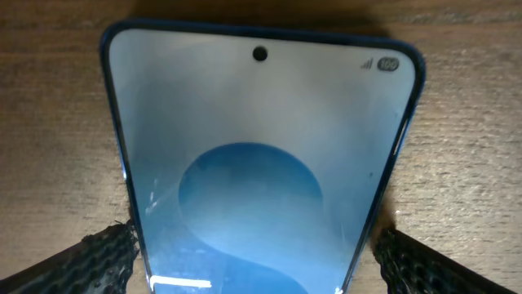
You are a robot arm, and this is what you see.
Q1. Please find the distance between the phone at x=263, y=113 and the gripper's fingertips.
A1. about 2.1 inches

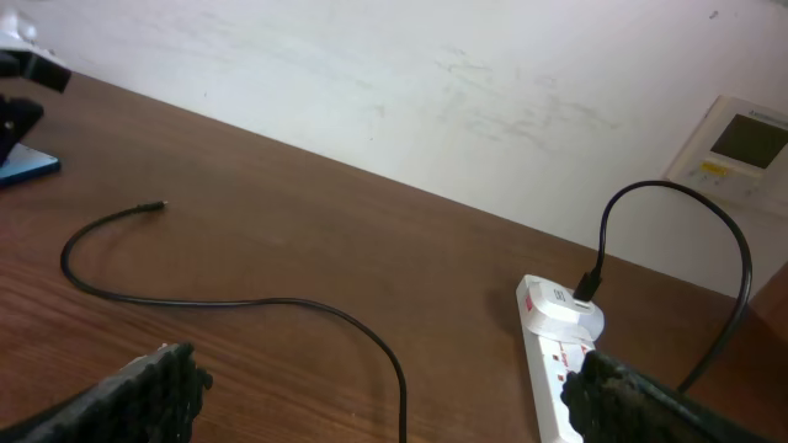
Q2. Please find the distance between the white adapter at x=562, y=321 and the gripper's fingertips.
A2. about 11.9 inches

